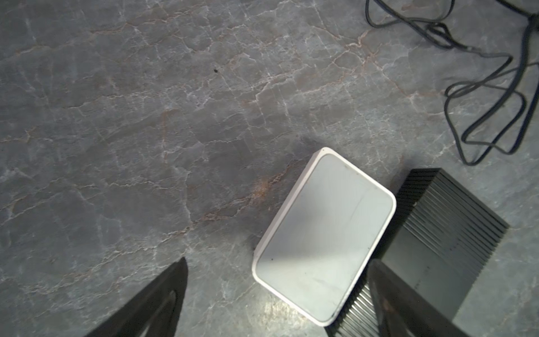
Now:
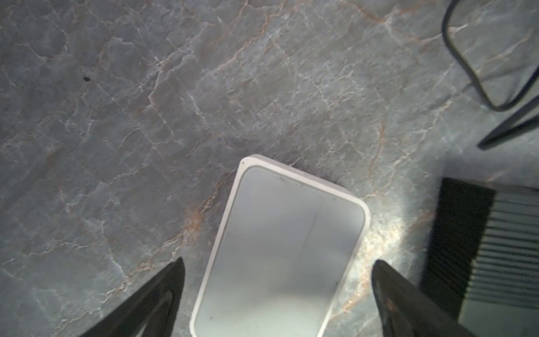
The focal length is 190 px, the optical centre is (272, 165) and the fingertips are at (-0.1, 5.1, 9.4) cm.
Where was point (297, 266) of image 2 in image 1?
[343, 230]
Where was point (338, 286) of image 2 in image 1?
[370, 251]
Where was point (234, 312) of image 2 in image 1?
[290, 258]
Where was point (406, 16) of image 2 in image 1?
[421, 98]
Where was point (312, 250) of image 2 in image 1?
[356, 220]
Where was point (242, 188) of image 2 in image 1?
[318, 167]
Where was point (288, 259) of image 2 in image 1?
[337, 226]
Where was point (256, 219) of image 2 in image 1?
[323, 190]
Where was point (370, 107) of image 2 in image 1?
[396, 143]
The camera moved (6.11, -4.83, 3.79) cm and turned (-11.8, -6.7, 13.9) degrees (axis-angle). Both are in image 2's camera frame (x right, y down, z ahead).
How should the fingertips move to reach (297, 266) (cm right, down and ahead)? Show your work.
Match in image 1: (343, 230)
Lens distortion: small
Without the rotation = (343, 230) rotated by (11.8, 6.7, -13.9) degrees = (375, 170)
Disparity in y = 170 - 266 = -96 px
Pixels from centre = 170 - 165 = 5 px
Depth = (focal length * move down - pixels from centre * move ahead) / disparity = (190 * (-4.83) - 5 * 3.79) / (-96) = (-917.7 - 18.95) / (-96) = -936.65 / (-96) = 9.8 cm
Right of the camera ~ 1.3 cm
Down from the camera ~ 4.9 cm
Offset = (right, down, depth) - fingertips = (1.3, 4.9, 9.8) - (-0.1, 5.1, 9.4) = (1.4, -0.2, 0.4) cm
Between the fingers? yes
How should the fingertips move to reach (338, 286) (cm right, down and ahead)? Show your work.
Match in image 1: (370, 251)
Lens distortion: small
Without the rotation = (370, 251) rotated by (11.8, 6.7, -13.9) degrees = (407, 184)
Disparity in y = 184 - 286 = -102 px
Pixels from centre = 184 - 165 = 19 px
Depth = (focal length * move down - pixels from centre * move ahead) / disparity = (190 * (-4.83) - 19 * 3.79) / (-102) = (-917.7 - 72.01) / (-102) = -989.71 / (-102) = 9.7 cm
Right of the camera ~ 3.4 cm
Down from the camera ~ 5.8 cm
Offset = (right, down, depth) - fingertips = (3.4, 5.8, 9.7) - (-0.1, 5.1, 9.4) = (3.5, 0.7, 0.3) cm
Between the fingers? maybe
